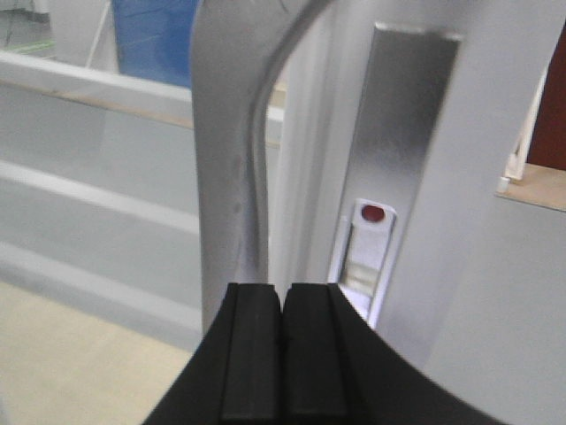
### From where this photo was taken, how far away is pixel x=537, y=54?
Roughly 20.3 cm.

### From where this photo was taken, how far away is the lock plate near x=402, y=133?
Roughly 22.8 cm.

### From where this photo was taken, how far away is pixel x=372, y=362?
Roughly 7.6 cm.

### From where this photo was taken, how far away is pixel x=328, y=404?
Roughly 7.0 cm.

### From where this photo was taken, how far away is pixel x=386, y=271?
Roughly 24.4 cm.

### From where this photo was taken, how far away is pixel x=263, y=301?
Roughly 10.0 cm.

